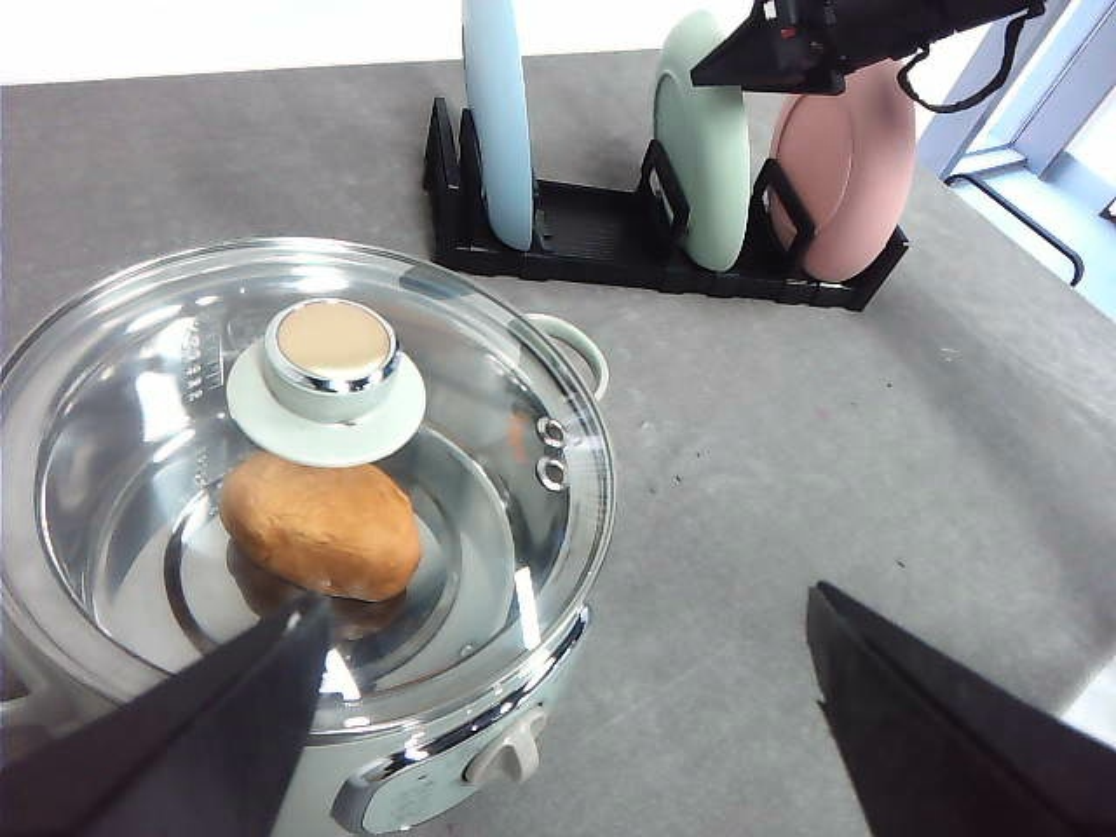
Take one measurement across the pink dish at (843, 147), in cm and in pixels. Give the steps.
Actual size ≈ 10.0 cm
Edge pixels: (798, 190), (915, 156)
Size in pixels = √((915 − 798)² + (190 − 156)²) = 122 px
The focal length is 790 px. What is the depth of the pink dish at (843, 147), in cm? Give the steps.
Depth = focal length × actual size / size in pixels = 790 × 10.0 / 122 = 64.8 cm
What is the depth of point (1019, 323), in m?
0.820
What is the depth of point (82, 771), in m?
0.076
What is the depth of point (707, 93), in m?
0.567
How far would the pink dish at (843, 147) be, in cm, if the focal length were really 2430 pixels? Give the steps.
Depth = focal length × actual size / size in pixels = 2430 × 10.0 / 122 = 199.2 cm
